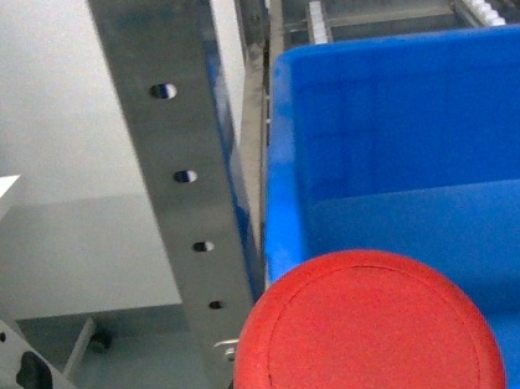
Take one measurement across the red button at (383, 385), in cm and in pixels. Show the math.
Physical size ≈ 3.5 cm
Endpoints: (233, 385), (505, 385)
Apparent size = 505 - 233 = 272 px
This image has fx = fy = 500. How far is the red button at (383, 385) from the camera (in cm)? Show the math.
Depth = focal length * physical size / apparent size = 500 * 3.5 / 272 = 6.4 cm
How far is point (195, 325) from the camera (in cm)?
34.3
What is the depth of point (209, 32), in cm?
24.5
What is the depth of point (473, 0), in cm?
89.3
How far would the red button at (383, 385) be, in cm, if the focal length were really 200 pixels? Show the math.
Depth = focal length * physical size / apparent size = 200 * 3.5 / 272 = 2.6 cm
